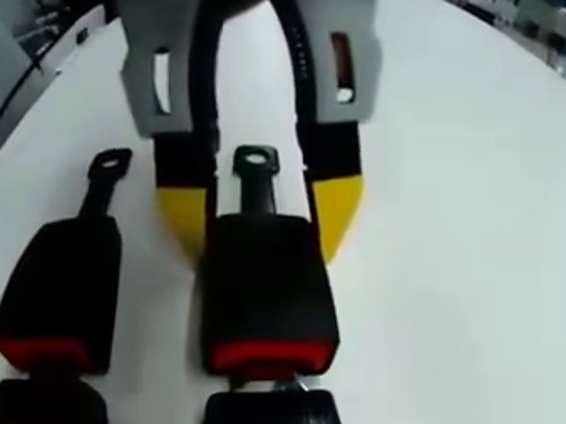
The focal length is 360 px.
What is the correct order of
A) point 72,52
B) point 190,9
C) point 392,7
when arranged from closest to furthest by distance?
point 190,9, point 72,52, point 392,7

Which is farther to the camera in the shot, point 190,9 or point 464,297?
point 464,297

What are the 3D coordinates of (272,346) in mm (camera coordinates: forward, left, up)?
(120, 4, -48)

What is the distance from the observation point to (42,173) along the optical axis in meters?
0.21

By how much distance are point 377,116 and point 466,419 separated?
251 mm

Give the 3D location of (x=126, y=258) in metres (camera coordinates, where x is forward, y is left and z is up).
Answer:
(0.171, 0.081, -0.022)

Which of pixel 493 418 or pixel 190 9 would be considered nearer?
pixel 190 9

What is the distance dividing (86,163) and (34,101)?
18.3cm

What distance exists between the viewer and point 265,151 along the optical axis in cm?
22.6

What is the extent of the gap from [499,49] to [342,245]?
0.89 meters

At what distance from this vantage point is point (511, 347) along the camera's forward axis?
0.16 meters

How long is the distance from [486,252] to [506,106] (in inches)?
13.08

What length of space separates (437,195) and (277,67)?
214 mm

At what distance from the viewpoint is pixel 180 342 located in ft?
0.47

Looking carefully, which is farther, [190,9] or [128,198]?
[128,198]

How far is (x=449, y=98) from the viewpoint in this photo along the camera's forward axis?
0.38 meters

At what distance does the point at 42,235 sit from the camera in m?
0.14

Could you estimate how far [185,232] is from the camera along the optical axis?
15.2 cm

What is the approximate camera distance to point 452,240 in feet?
0.69

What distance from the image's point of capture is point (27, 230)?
0.584ft

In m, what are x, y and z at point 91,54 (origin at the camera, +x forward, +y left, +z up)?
(0.381, 0.236, 0.219)

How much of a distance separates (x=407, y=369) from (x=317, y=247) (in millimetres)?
72

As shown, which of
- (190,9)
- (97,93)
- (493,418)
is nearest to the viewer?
(190,9)
